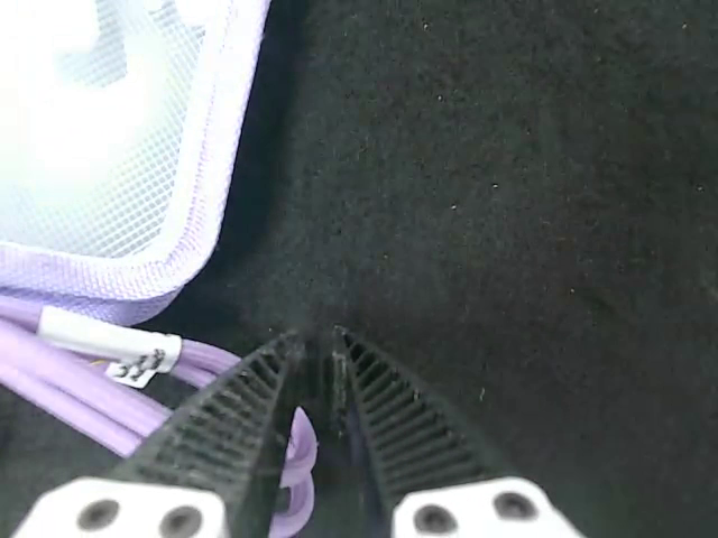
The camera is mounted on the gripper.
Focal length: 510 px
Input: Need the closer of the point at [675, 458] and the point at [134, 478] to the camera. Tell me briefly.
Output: The point at [134, 478] is closer to the camera.
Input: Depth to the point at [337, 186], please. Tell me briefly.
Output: Roughly 0.150 meters from the viewpoint.
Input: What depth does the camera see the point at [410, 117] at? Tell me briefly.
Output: It's 0.152 meters away.
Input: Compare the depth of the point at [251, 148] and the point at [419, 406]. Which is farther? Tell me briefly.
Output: That would be the point at [251, 148].
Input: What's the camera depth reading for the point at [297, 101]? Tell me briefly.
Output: Around 0.151 meters.
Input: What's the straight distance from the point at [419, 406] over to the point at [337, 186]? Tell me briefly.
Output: Straight line: 0.072 meters.
